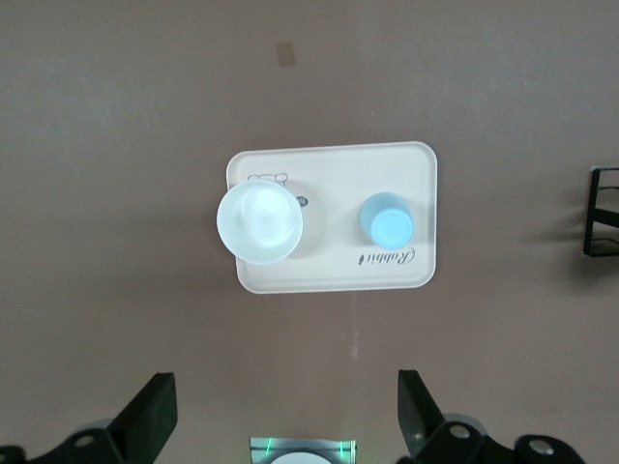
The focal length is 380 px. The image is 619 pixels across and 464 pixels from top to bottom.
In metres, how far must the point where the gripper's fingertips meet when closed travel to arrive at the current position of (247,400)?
0.545

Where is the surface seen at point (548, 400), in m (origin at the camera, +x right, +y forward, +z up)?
(0.397, 0.624, -0.277)

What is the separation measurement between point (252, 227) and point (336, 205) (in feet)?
0.421

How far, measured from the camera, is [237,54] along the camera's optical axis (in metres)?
0.517

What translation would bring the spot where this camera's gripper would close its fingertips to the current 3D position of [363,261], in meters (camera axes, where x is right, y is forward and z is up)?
(0.089, 0.417, 0.023)

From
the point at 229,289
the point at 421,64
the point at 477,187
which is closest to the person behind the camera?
the point at 421,64

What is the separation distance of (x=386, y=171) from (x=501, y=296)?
27.0 cm

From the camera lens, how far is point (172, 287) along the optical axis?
606mm

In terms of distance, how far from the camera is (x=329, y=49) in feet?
1.674

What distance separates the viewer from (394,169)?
54.5 cm

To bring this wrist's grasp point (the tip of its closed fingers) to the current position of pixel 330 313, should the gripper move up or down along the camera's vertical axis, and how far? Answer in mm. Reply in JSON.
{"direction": "down", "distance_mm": 63}

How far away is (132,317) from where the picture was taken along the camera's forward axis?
62.2 centimetres

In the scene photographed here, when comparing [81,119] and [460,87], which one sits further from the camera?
[81,119]

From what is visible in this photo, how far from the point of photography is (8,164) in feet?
1.865

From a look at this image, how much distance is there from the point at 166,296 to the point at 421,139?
18.28 inches

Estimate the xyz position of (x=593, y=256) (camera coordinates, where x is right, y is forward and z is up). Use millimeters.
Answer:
(417, 552, -30)

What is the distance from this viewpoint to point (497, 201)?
1.806 feet

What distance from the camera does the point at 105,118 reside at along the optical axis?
54.6 centimetres

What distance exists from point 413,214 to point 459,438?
0.480m

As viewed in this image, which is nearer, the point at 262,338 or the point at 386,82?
the point at 386,82

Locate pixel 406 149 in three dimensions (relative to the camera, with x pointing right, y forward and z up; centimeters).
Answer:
(13.5, 53.7, 12.5)

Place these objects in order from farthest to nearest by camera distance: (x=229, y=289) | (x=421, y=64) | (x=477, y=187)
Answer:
(x=229, y=289), (x=477, y=187), (x=421, y=64)

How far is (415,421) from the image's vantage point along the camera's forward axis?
0.122 meters

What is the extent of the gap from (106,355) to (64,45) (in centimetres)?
48.8

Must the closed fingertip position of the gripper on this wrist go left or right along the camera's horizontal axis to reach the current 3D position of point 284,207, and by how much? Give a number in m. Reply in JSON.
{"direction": "left", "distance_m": 0.030}

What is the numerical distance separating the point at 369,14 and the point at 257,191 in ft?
0.928
